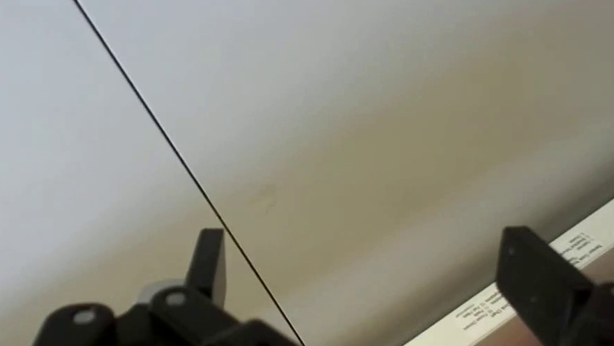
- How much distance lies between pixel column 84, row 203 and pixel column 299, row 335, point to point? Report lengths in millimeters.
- Roughly 191 millimeters
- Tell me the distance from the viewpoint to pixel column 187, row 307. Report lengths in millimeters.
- Roughly 110 millimeters
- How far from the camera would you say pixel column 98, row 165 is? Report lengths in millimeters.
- Roughly 260 millimeters
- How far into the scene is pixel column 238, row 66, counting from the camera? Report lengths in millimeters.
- Roughly 271 millimeters
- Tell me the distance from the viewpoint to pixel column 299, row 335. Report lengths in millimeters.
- Roughly 379 millimeters
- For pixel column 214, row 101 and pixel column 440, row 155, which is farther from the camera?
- Pixel column 440, row 155
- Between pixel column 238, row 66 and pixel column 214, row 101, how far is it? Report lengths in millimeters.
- Roughly 22 millimeters
